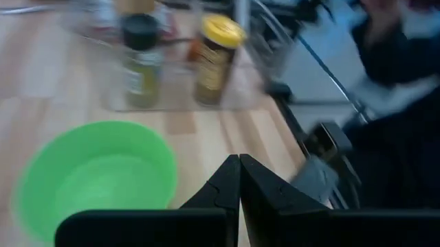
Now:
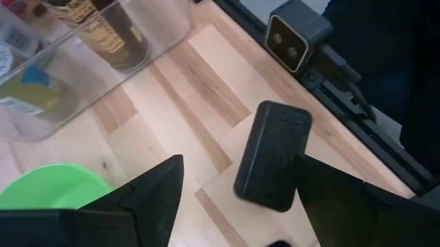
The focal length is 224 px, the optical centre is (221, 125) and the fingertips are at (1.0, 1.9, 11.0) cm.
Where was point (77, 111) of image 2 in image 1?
[153, 108]
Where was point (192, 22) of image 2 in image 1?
[257, 103]
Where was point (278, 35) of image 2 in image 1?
[316, 138]
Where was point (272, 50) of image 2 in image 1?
[305, 145]
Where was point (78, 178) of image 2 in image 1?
[142, 151]
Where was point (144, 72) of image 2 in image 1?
[213, 112]
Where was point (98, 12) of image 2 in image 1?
[225, 64]
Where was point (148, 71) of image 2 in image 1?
[216, 113]
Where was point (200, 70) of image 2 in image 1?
[250, 132]
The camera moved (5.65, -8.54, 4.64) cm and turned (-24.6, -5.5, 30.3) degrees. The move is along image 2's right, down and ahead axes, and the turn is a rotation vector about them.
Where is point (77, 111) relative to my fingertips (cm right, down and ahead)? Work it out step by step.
In image 1: (153, 108)
Lens distortion: small
Corrected for the turn = (153, 108) rotated by (24.6, 5.5, -30.3) degrees = (145, 44)
Shift in x = 145 - 77 = 68 px
Pixels from centre = 145 - 221 = -76 px
Depth = (focal length × move right - pixels from centre × move ahead) / shift = (224 × 5.65 - (-76) × 4.64) / 68 = (1265.6 - (-352.64)) / 68 = 1618.24 / 68 = 23.8 cm
Right of the camera ≈ -15.5 cm
Down from the camera ≈ -1.5 cm
Offset = (right, down, depth) - fingertips = (-15.5, -1.5, 23.8) - (1.0, 1.9, 11.0) = (-16.5, -3.4, 12.8) cm
Between the fingers? no
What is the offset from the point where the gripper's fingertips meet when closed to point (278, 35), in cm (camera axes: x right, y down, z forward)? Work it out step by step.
In image 1: (316, 138)
Lens distortion: small
Corrected for the turn = (316, 138) rotated by (24.6, 5.5, -30.3) degrees = (320, -27)
Shift in y = -27 - 35 = -62 px
Pixels from centre = -27 - 125 = -152 px
Depth = (focal length × move down - pixels from centre × move ahead) / shift = (224 × (-8.54) - (-152) × 4.64) / (-62) = (-1912.96 - (-705.28)) / (-62) = -1207.68 / (-62) = 19.5 cm
Right of the camera = (x - centre x) × depth / focal length = (278 - 221) × 19.5 / 224 = 5.0 cm
Down from the camera = (y - centre y) × depth / focal length = (35 - 125) × 19.5 / 224 = -7.8 cm
Offset = (right, down, depth) - fingertips = (5.0, -7.8, 19.5) - (1.0, 1.9, 11.0) = (4.0, -9.7, 8.5) cm
Between the fingers? no
